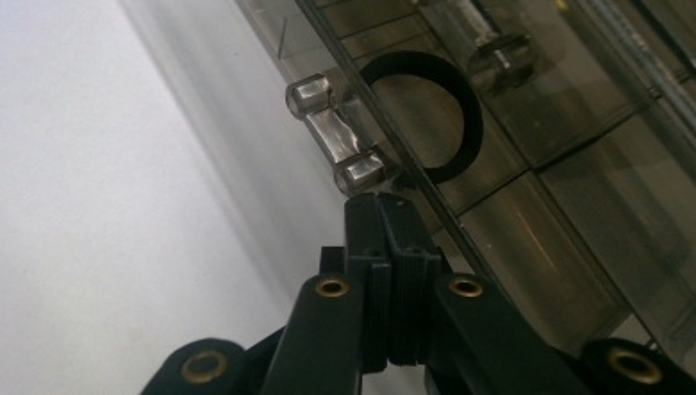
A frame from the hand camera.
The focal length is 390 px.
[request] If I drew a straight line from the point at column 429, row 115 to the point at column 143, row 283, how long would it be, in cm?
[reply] 13.3 cm
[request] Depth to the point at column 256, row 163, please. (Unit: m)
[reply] 0.150 m
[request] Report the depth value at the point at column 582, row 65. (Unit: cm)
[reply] 7.3 cm
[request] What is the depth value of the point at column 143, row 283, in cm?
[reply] 12.6 cm
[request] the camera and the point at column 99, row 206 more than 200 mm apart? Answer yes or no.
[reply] no
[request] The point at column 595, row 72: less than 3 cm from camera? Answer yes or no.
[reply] no
